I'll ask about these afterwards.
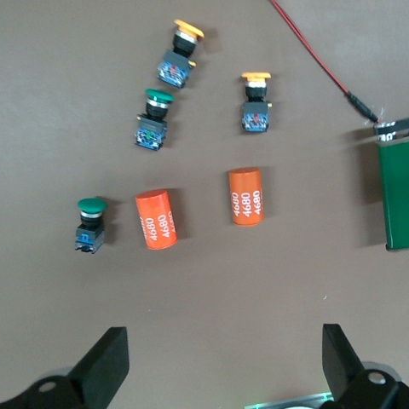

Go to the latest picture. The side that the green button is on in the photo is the left.
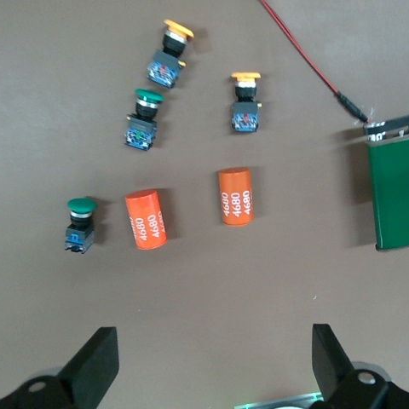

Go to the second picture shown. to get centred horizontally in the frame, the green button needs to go right.
